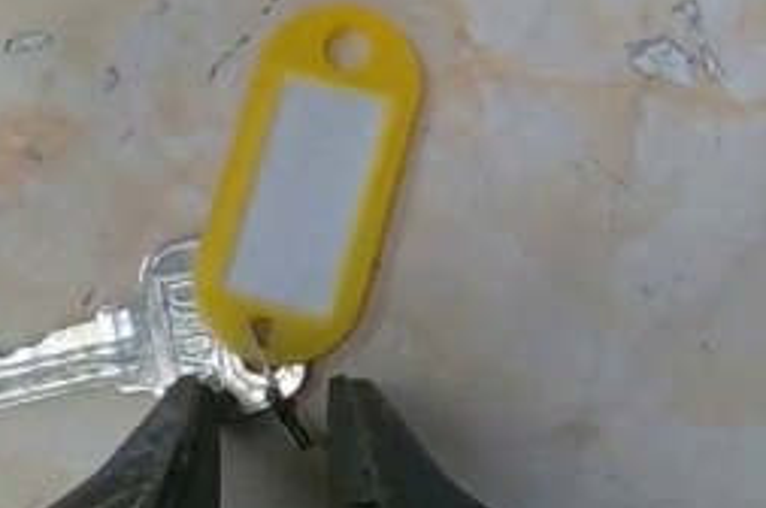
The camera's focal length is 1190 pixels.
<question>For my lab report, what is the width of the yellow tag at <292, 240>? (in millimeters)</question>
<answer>Roughly 22 millimeters.</answer>
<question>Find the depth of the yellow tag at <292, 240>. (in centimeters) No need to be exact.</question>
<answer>Roughly 16 centimeters.</answer>
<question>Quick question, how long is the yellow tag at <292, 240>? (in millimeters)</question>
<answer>Roughly 48 millimeters.</answer>
